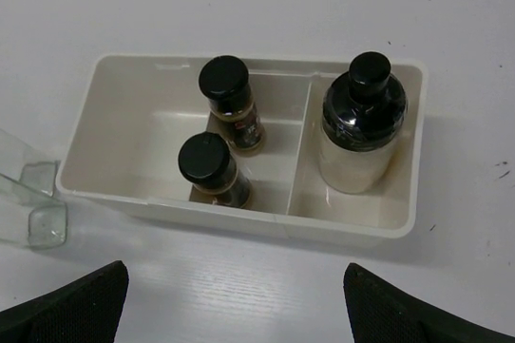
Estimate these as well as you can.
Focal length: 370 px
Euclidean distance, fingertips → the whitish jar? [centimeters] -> 16.1
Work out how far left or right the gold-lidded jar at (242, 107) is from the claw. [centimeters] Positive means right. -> Not in frame.
